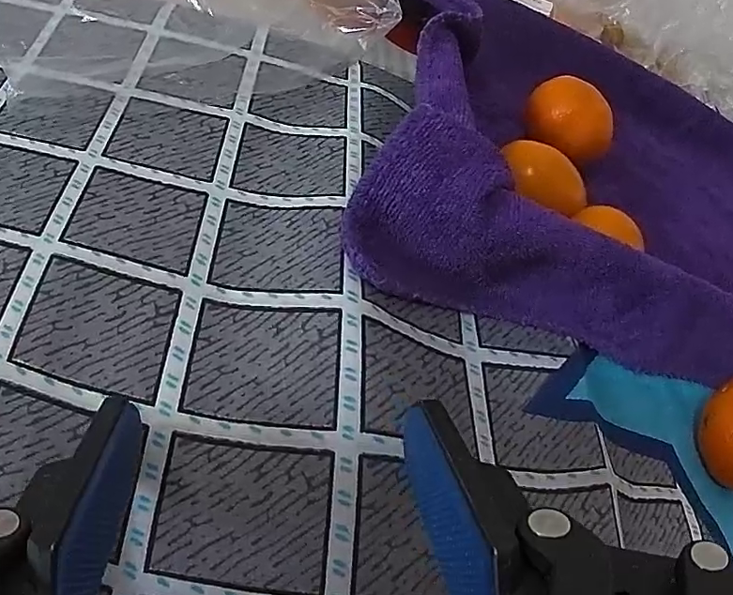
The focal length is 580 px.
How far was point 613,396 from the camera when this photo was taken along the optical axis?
0.179 metres

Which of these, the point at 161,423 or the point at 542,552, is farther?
the point at 161,423

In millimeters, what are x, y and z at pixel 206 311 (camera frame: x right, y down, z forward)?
(-41, 4, 145)

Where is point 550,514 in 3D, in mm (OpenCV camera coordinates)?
(29, 33, 82)

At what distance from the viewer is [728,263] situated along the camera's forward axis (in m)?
0.263

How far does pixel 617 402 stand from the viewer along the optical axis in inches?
7.03

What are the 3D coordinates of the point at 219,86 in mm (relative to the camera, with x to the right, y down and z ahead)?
(-54, -79, 201)

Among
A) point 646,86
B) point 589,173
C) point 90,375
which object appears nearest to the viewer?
point 90,375

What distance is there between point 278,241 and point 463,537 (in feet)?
0.346

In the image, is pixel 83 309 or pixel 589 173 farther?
pixel 589 173

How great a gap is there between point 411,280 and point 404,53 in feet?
0.505

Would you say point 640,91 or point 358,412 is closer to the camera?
point 358,412

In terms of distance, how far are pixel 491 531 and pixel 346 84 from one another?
19.3 centimetres

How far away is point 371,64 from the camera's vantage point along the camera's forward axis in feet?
0.811

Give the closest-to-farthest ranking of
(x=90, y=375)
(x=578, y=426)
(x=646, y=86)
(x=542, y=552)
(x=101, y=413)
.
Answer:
(x=542, y=552)
(x=101, y=413)
(x=90, y=375)
(x=578, y=426)
(x=646, y=86)

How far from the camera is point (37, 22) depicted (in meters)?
0.181

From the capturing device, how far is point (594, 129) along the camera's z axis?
0.750ft

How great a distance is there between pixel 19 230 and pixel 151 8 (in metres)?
0.126

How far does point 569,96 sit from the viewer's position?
228 millimetres

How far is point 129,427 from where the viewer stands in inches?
3.99

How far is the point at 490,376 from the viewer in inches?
6.52

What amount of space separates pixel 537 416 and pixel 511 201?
6.2 centimetres

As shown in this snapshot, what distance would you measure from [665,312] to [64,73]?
0.739 feet
